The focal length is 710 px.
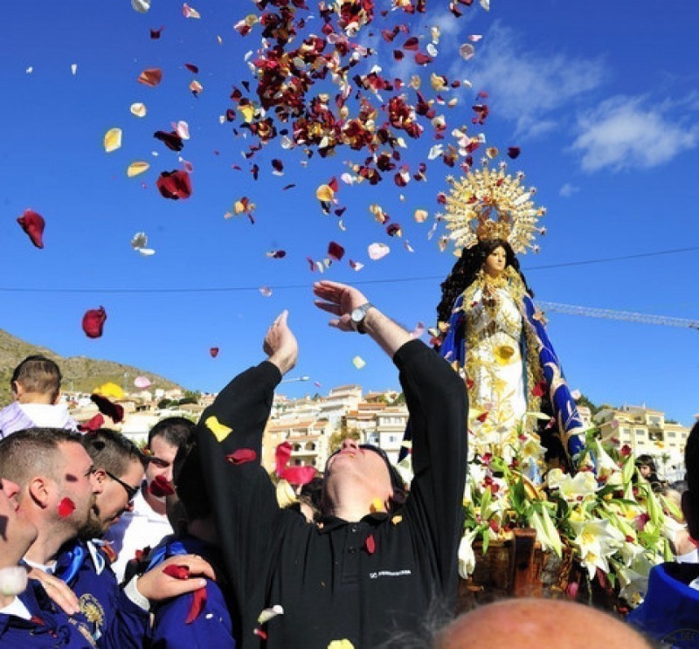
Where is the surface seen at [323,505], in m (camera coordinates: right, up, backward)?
(-0.10, -0.67, -2.65)

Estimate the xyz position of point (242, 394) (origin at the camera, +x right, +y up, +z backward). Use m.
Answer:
(-0.37, -0.24, -2.49)

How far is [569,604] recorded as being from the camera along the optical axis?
0.88 meters

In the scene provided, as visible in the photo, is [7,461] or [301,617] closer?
[301,617]

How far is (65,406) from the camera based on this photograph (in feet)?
17.3

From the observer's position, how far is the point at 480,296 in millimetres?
8391

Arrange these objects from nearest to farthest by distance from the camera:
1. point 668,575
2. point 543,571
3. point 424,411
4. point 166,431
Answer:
point 668,575 → point 424,411 → point 543,571 → point 166,431

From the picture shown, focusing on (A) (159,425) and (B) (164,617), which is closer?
(B) (164,617)

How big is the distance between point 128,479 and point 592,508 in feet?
7.09

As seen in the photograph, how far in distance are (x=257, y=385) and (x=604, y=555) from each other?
5.26ft

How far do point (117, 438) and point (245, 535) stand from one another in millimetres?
1594

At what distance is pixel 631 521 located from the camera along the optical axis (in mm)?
3143

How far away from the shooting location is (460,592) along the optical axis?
2852 mm

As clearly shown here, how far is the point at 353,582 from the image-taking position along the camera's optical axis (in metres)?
2.15

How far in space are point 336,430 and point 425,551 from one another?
52.5 metres

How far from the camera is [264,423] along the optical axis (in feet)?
8.35

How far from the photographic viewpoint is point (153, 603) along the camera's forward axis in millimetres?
2344

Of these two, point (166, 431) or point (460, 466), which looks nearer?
point (460, 466)

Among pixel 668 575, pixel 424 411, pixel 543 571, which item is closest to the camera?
pixel 668 575

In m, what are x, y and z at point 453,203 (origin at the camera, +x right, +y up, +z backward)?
(1.34, 1.56, -9.20)

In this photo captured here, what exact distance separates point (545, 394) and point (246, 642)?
596 cm

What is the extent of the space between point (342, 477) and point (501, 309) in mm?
6027

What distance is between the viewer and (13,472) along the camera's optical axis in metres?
2.55
